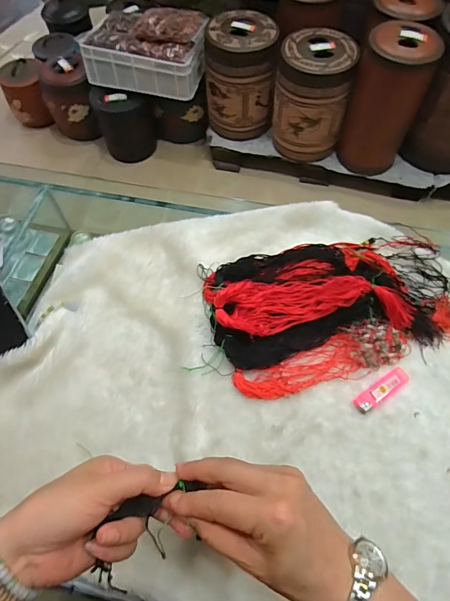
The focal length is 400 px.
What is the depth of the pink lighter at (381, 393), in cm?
50.6
